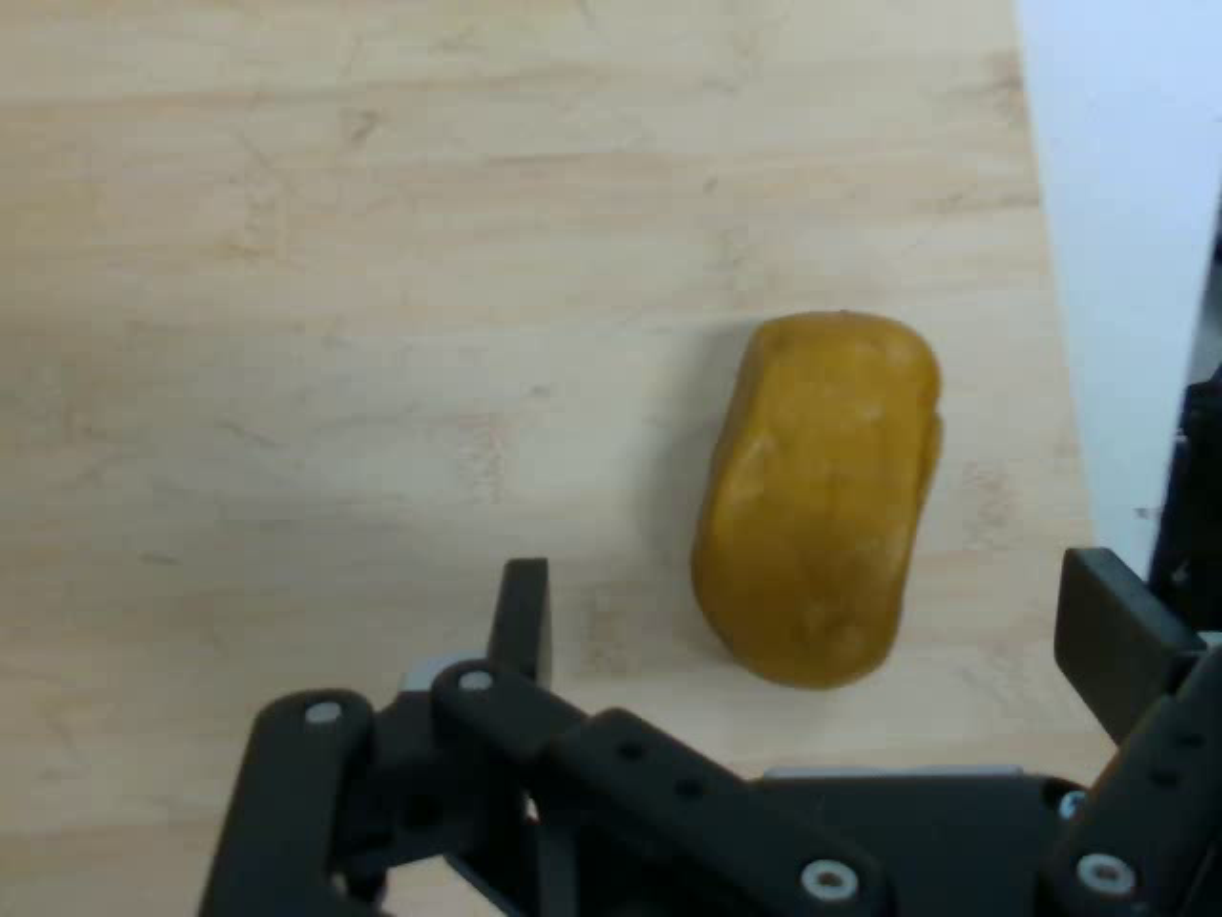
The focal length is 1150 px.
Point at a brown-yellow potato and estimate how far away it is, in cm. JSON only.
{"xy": [821, 497], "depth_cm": 24.5}
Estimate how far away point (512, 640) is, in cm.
15.3
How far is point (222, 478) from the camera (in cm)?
27.8
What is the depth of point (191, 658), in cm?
27.0
